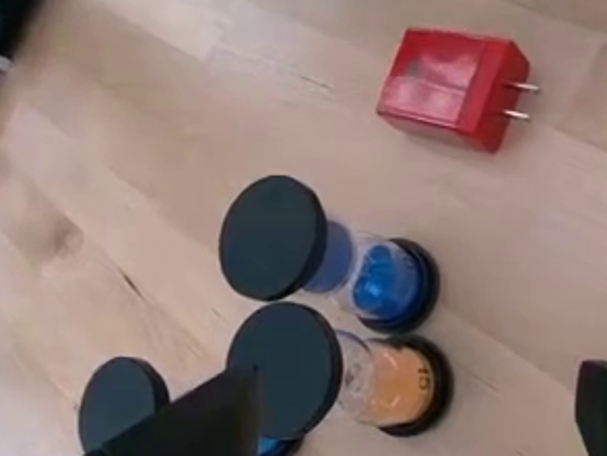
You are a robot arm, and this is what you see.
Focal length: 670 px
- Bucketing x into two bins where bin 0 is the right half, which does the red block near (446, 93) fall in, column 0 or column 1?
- column 0
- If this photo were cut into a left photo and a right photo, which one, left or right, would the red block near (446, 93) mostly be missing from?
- left
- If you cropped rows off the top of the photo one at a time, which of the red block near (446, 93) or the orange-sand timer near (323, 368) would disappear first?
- the red block
